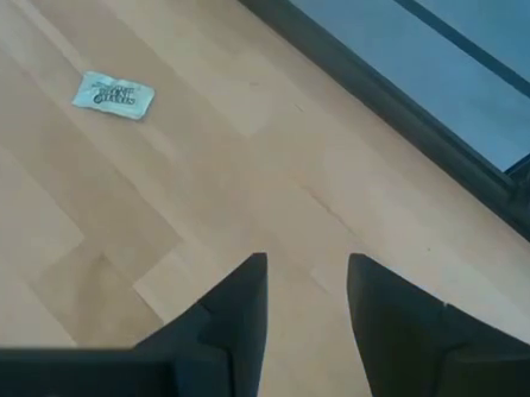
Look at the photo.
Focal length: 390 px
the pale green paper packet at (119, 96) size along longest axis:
0.059 m
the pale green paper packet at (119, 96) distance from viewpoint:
0.314 m
